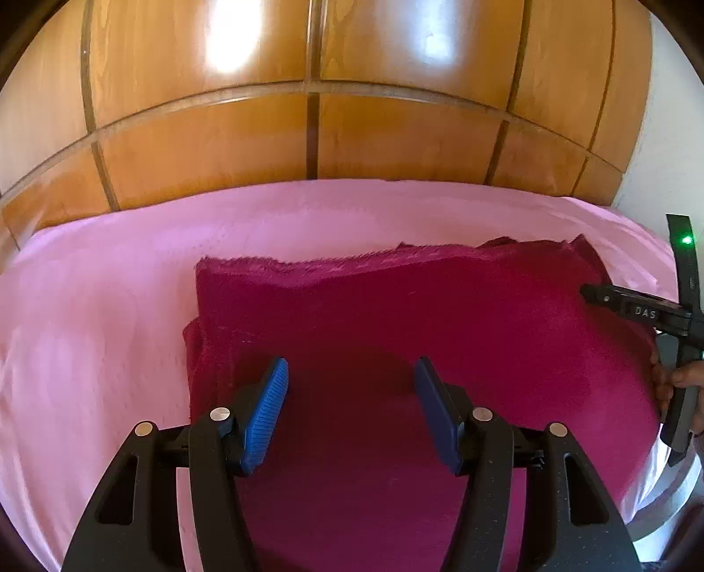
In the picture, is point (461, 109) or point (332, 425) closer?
point (332, 425)

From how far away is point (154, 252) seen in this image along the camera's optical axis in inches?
9.72

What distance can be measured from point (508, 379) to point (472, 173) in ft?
1.668

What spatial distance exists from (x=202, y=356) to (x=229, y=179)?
0.377 metres

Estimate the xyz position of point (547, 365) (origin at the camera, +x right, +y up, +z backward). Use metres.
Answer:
(0.129, -0.051, -0.139)

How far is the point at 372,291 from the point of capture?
0.171 metres

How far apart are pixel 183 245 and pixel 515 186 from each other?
0.694 meters

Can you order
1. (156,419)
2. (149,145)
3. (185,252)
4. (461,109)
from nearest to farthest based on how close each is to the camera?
1. (156,419)
2. (185,252)
3. (149,145)
4. (461,109)

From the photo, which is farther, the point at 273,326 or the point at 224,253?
the point at 224,253

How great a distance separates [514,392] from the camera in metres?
0.128

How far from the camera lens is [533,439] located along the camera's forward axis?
0.064m

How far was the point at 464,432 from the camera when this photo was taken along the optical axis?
7.0cm

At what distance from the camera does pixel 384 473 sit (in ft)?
0.327

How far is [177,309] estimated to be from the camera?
0.618ft

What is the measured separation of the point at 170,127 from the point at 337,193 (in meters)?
0.307

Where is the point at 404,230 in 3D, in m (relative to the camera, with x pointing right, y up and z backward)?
(0.060, 0.064, -0.304)

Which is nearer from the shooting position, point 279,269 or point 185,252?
point 279,269

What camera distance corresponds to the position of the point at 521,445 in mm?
62

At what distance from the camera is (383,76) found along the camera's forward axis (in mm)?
341

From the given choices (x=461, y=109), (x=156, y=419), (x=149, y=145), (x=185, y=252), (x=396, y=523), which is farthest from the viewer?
(x=461, y=109)

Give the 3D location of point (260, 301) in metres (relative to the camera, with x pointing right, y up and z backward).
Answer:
(-0.056, -0.009, -0.160)

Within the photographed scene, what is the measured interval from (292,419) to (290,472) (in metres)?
0.026

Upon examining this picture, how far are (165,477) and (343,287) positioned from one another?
14.2 cm
